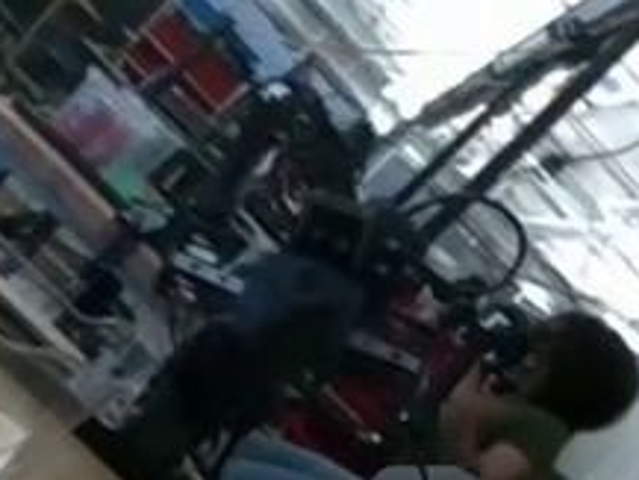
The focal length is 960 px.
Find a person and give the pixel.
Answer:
[531,399]

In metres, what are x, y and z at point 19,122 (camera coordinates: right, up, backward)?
(-0.553, 0.212, -1.809)

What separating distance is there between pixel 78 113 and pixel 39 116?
8.2 centimetres

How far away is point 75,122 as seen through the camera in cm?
198.6

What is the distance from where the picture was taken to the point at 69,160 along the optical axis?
73.04 inches

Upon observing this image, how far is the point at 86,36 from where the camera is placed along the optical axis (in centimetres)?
508.9

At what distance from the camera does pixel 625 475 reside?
5017 millimetres

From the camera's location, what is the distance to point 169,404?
29.91 inches

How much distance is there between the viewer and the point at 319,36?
5.178 m

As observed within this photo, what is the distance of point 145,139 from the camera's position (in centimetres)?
206.5

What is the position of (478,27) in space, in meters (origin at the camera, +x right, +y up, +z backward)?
(0.839, 1.099, -5.149)

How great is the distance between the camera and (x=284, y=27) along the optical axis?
16.974ft

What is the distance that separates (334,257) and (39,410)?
266mm
